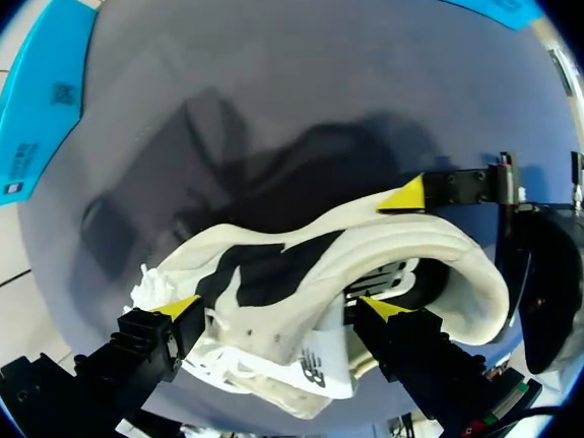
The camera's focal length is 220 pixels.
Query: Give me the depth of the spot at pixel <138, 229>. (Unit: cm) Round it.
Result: 19
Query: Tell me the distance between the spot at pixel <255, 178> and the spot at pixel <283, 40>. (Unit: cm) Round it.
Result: 13
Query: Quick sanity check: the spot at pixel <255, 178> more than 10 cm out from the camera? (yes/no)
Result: Yes.
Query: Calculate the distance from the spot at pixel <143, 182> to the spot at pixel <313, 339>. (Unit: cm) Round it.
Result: 21
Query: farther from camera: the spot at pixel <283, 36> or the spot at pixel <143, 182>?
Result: spot at pixel <143, 182>
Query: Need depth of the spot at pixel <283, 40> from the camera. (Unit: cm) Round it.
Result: 14
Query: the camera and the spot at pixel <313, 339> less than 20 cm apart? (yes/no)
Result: Yes.
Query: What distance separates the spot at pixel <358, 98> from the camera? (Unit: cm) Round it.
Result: 15
